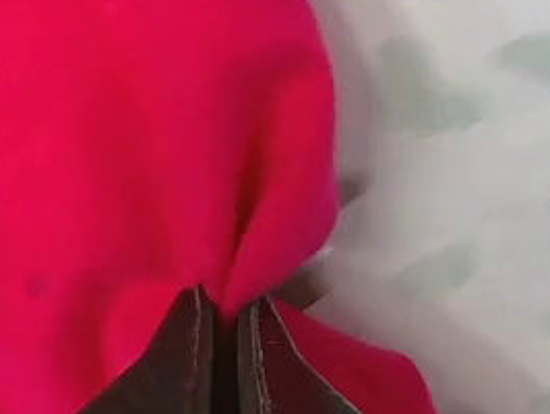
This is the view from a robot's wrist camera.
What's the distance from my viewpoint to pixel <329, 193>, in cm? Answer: Its depth is about 14.4 cm.
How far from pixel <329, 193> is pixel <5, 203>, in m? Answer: Somewhere around 0.069 m.
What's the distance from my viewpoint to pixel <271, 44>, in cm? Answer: Around 13.6 cm.
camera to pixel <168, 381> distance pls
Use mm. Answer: Approximately 98 mm.
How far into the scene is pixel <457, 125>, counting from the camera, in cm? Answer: I'd estimate 15.0 cm.
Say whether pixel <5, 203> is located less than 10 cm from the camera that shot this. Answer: no
